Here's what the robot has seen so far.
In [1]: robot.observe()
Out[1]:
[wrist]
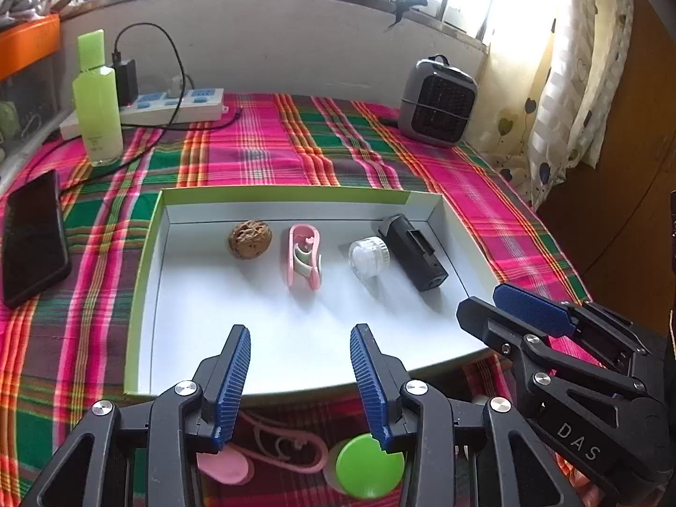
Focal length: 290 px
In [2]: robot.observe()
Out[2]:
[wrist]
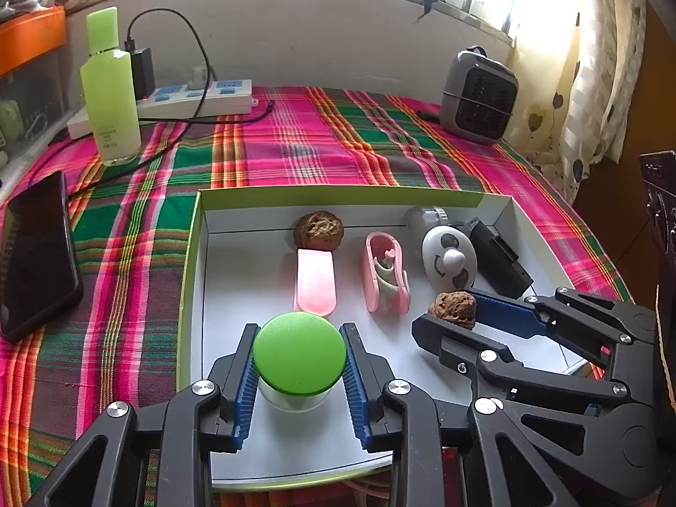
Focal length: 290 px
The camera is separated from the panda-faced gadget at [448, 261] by fifteen centimetres.
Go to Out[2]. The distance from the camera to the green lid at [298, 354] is ten centimetres.
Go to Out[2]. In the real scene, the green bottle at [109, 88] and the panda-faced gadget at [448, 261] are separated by twenty-nine centimetres, point to point.
